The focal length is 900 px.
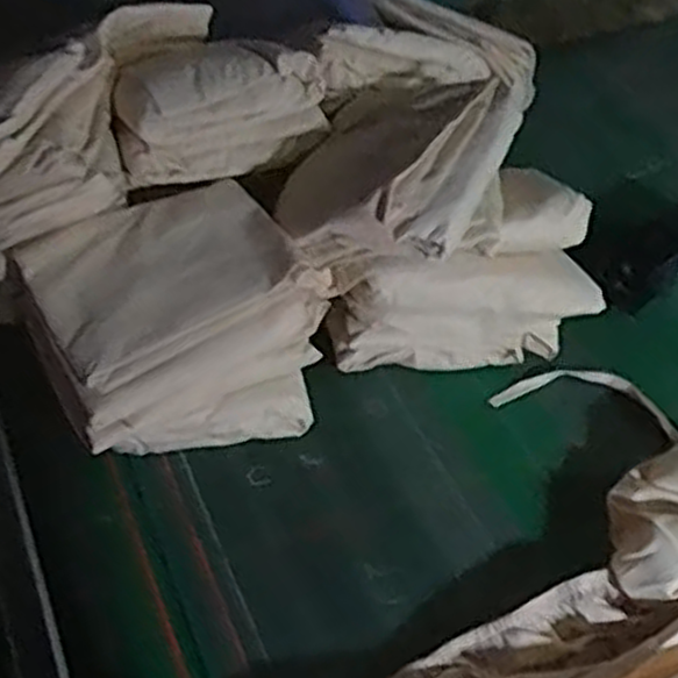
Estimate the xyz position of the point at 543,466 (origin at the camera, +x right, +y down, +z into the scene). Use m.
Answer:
(0.188, 0.119, 0.842)

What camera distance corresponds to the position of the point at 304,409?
832 mm

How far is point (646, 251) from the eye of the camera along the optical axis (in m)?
0.98

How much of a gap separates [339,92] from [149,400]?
1.330 ft

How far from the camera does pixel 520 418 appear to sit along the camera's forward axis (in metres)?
0.88

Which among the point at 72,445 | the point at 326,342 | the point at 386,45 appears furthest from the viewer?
the point at 72,445

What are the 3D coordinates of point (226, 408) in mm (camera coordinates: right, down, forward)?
(-101, 63, 799)

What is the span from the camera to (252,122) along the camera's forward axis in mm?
903

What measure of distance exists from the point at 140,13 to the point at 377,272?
38.5 centimetres

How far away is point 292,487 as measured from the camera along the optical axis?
0.81 m

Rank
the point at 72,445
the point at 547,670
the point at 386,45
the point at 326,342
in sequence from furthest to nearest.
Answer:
the point at 72,445, the point at 386,45, the point at 326,342, the point at 547,670

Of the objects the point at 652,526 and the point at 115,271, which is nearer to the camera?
the point at 652,526

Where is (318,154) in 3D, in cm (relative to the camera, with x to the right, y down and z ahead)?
(-2.2, -18.8, 92.4)

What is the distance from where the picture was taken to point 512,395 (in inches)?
35.18

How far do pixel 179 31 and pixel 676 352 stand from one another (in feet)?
2.05

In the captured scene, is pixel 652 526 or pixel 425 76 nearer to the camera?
pixel 652 526

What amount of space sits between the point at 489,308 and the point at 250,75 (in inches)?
13.07

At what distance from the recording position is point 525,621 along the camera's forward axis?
2.268 ft

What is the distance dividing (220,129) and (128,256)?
164 millimetres

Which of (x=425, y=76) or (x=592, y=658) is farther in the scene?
(x=425, y=76)

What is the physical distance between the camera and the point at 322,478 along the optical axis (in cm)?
81.2

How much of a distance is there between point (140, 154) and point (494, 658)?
0.57 m

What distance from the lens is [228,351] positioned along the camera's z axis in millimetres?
790
